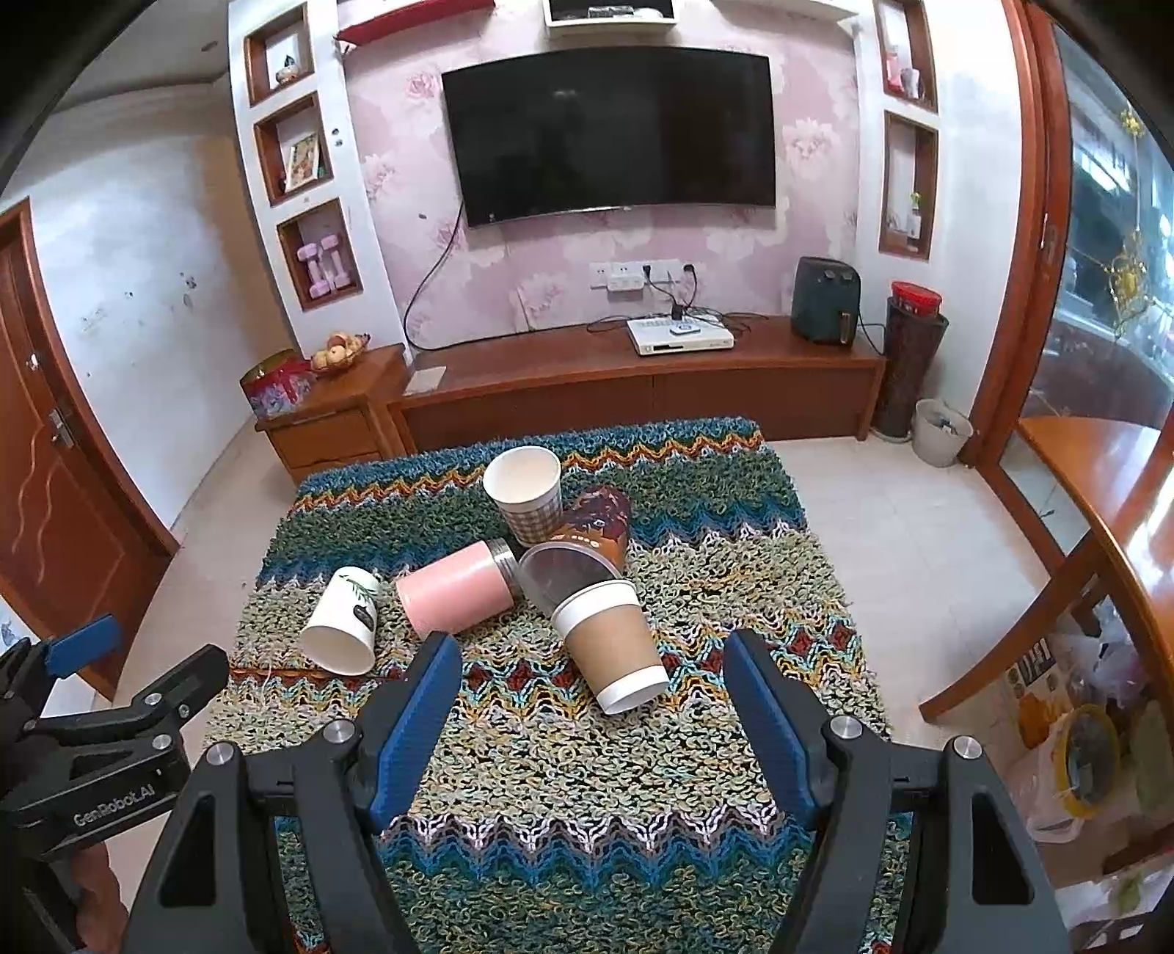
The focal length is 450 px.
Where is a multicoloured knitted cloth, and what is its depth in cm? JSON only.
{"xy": [556, 826], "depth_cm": 26.5}
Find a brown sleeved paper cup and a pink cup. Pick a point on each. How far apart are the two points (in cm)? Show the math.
Brown sleeved paper cup: at (601, 624), depth ≈ 31.1 cm
Pink cup: at (467, 588), depth ≈ 35.9 cm
Difference across the image ≈ 11.1 cm
Depth difference = 35.9 − 31.1 = 4.8 cm
Straight-line distance = √(difference across the image² + depth difference²) = √(11.1² + 4.8²) = 12.1 cm
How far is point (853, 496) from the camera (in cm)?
134.2
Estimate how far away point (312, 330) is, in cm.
137.8
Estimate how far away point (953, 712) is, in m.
0.791
